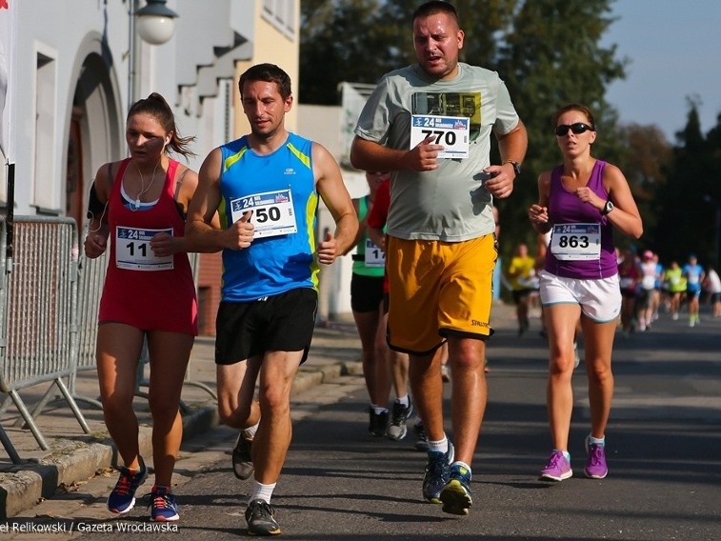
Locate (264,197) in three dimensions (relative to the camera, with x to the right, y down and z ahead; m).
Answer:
(-0.41, -0.31, 14.01)

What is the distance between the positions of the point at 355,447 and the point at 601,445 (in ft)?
11.3

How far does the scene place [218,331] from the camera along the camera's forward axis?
14.2 metres

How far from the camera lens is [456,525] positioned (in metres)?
14.3

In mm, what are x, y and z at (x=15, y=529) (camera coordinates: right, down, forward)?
(-1481, 1111, 14059)

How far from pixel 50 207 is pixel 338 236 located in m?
21.7

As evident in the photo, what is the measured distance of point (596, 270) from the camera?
17.9 metres

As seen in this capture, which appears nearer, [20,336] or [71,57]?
[20,336]

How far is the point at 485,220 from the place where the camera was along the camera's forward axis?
15.3 m

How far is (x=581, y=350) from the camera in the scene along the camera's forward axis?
50914 mm

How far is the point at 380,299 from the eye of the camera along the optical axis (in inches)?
890

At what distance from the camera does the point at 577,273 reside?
17.9 metres

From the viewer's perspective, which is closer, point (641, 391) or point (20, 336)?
point (20, 336)

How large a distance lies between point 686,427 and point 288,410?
1052 cm

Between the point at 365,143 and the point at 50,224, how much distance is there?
4.19 metres

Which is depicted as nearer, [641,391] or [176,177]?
[176,177]

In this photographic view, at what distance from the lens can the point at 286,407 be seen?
14.0 metres

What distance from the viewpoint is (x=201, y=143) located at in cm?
5381

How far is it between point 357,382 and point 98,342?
19.5 m

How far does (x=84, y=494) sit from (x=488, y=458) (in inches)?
161

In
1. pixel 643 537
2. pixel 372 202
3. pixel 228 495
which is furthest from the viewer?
pixel 372 202

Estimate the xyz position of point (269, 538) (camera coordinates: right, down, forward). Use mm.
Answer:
(-379, 1110, 13554)

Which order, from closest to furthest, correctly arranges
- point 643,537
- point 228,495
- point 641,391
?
point 643,537
point 228,495
point 641,391
